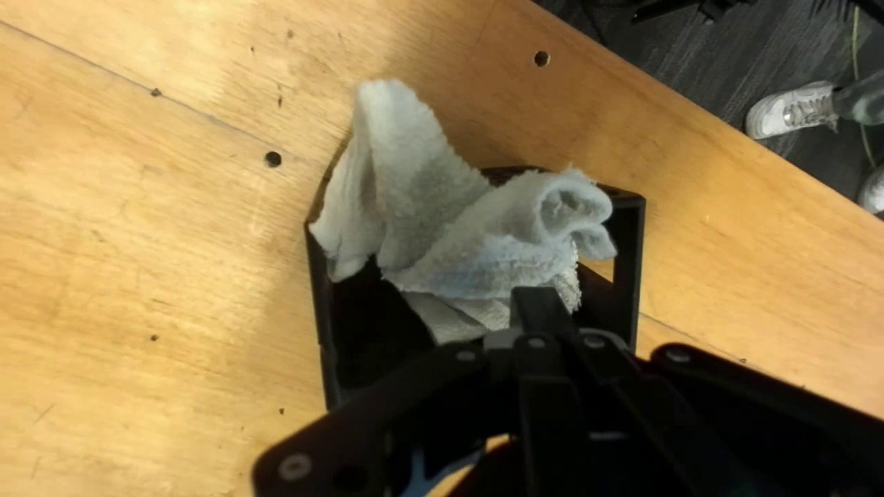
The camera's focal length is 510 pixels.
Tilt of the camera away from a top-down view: 18°
